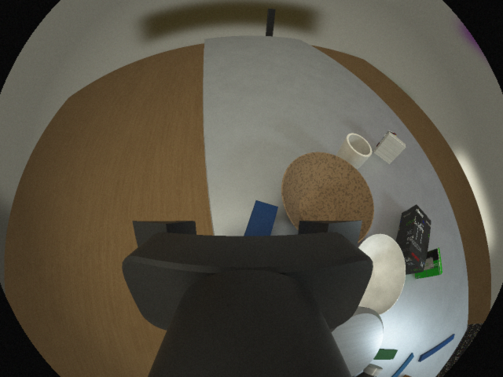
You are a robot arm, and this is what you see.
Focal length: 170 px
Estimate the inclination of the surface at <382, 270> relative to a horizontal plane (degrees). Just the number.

41

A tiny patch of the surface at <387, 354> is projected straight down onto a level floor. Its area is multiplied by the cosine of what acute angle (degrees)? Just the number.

0

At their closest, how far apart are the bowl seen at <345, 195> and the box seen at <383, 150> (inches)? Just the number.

6.3

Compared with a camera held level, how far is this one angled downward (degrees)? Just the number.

62

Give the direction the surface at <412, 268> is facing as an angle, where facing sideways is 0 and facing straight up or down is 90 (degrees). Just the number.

1

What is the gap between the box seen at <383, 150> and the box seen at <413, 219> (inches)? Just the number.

4.8

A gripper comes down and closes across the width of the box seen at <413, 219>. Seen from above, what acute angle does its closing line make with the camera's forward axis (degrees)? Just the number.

51

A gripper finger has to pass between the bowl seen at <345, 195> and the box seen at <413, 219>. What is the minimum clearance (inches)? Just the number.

4.0

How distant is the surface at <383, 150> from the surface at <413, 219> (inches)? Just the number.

6.7

